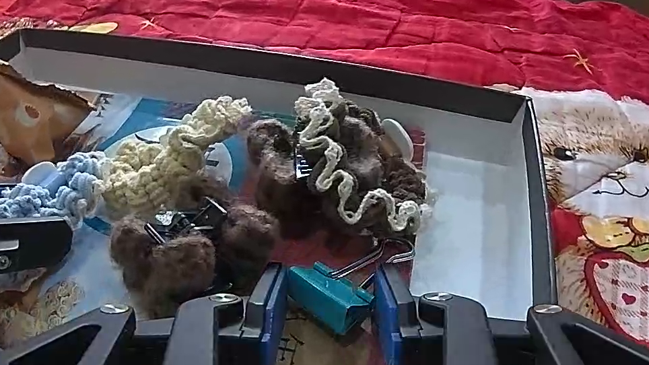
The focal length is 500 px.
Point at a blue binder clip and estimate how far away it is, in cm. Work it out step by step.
Position in the image: (336, 302)
Opposite edges: (313, 317), (337, 278)
Apparent span = √((337 - 313)² + (317 - 278)²) = 46 px
Real span ≈ 1.5 cm
Distance = focal length × real span / apparent span = 500 × 1.5 / 46 = 16.3 cm
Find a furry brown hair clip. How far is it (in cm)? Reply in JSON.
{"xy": [224, 254], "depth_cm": 15.9}
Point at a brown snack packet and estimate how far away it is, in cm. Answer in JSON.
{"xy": [33, 117], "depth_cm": 20.8}
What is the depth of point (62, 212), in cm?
17.1
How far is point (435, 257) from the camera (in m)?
0.189
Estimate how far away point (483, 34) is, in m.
0.386
